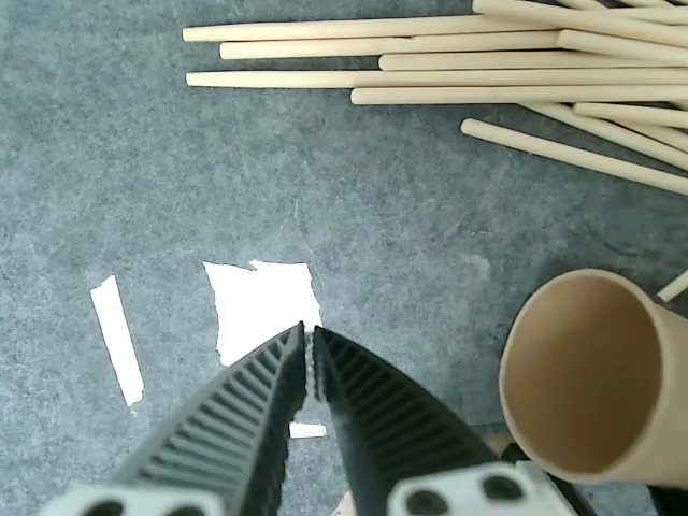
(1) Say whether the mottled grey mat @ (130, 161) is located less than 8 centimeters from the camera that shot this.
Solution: nope
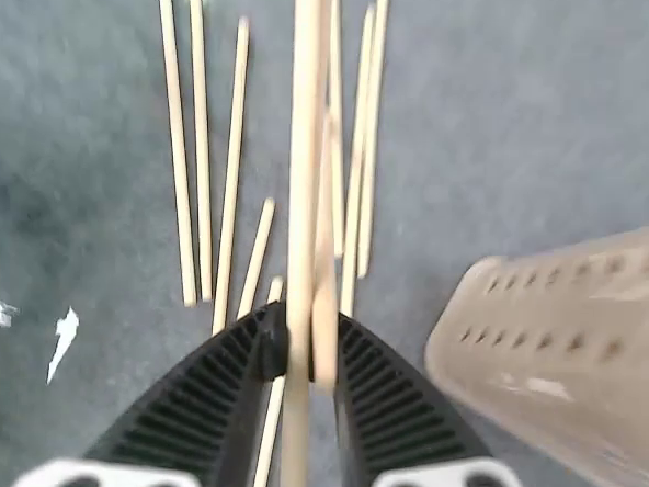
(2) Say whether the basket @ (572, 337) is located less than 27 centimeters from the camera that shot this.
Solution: yep
